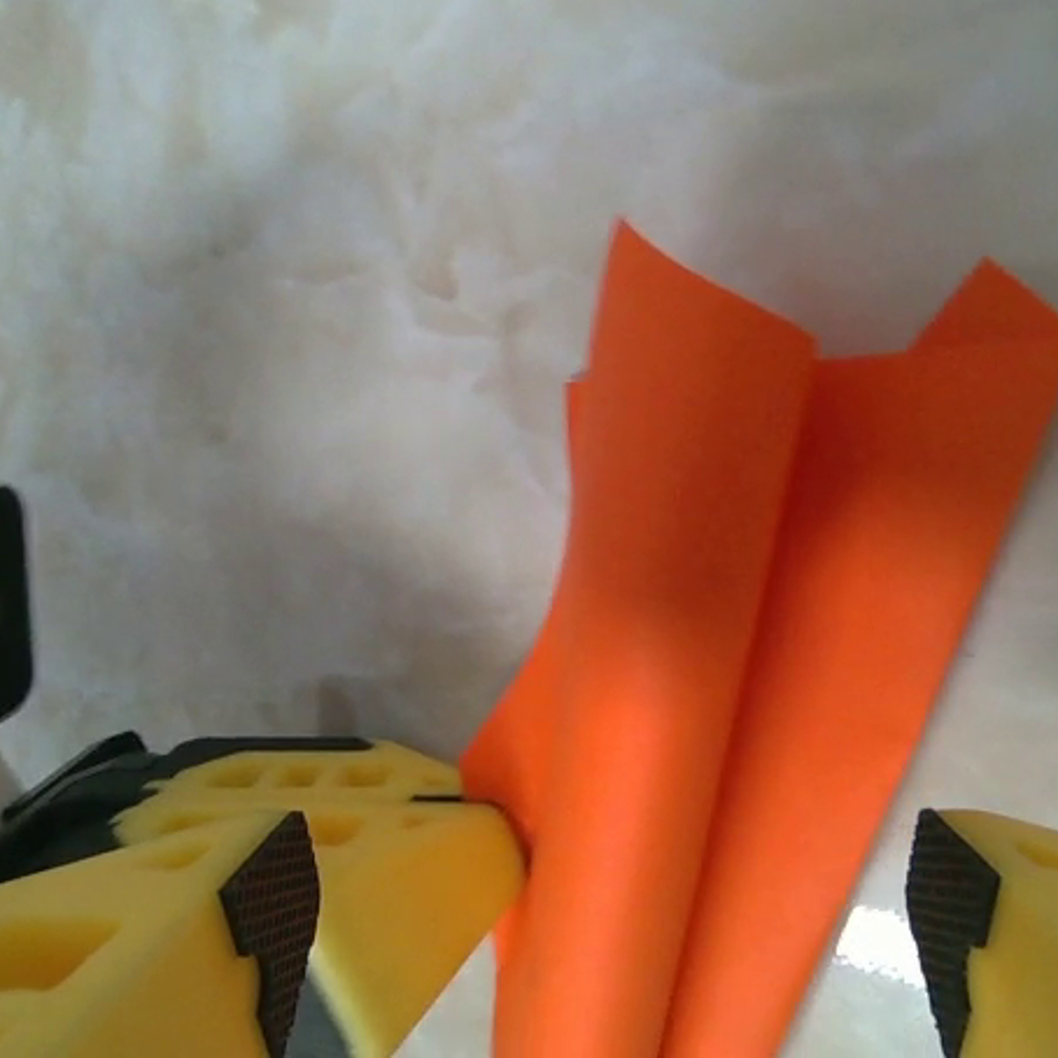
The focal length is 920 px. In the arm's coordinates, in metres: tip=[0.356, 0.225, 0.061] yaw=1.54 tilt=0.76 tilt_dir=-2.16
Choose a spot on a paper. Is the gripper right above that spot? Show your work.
Paper: pixel (795, 593)
Going straight down, the gripper lands at: (813, 742)
Gap right in the image: about -0.003 m
Gap up in the image: about 0.022 m
Image right, in the arm's axes = (cos(yaw), sin(yaw)) = (cos(1.54), sin(1.54)) = (0.031, 1.000)
Image up, in the arm's axes = (-sin(yaw), cos(yaw)) = (-1.000, 0.031)
Move = gap right * image right + gap up * image up = -0.003 * (0.031, 1.000) + 0.022 * (-1.000, 0.031) = (-0.022, -0.002) m
Goal = tip + move = (0.356, 0.225) + (-0.022, -0.002) = (0.334, 0.223) m
Length of the move = sqrt((-0.022)^2 + (-0.002)^2) = 0.022 m
Lined up (within 0.02 m)? 0.022 >= 0.02, so no
